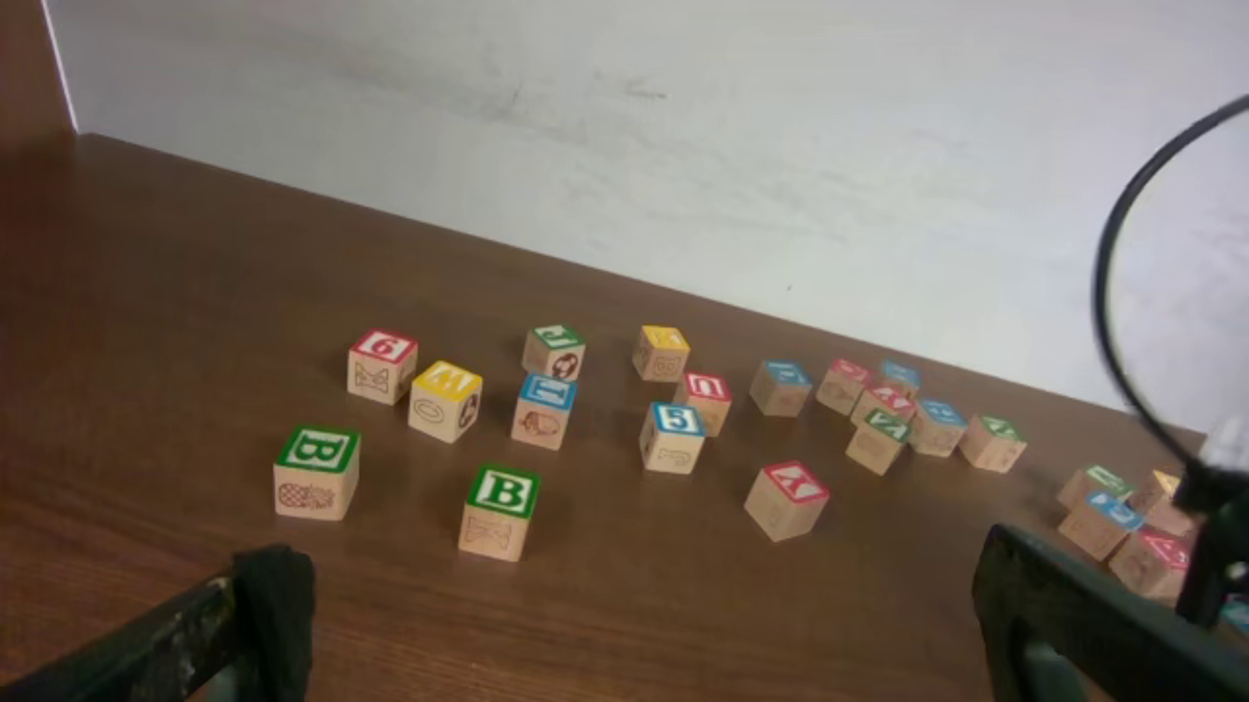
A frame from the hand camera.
Would a 6 centimetres slot accommodate the cube @ 500,504 widthwise? (yes/no)
Yes
Tell me which of the yellow block @ 449,381 and the cube @ 500,504 sits nearer to the lens.
I'd say the cube.
How far are the cube @ 500,504 and the yellow block @ 449,381 from each other? I need it in centimeters.
It's about 9.8 centimetres.
